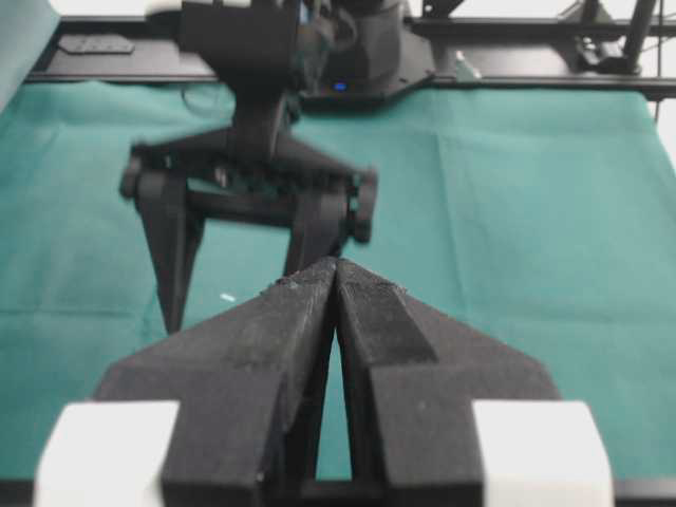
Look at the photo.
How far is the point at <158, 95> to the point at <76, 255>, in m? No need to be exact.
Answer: approx. 0.26 m
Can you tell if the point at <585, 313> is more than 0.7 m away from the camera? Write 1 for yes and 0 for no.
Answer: 0
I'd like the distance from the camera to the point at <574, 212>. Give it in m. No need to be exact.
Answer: approx. 0.60 m
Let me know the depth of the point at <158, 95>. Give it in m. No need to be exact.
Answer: approx. 0.75 m
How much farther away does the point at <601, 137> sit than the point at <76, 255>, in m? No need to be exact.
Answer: approx. 0.12 m
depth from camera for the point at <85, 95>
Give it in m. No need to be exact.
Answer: approx. 0.74 m
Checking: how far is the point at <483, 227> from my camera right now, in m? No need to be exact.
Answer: approx. 0.59 m
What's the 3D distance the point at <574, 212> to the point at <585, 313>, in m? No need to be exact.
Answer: approx. 0.12 m
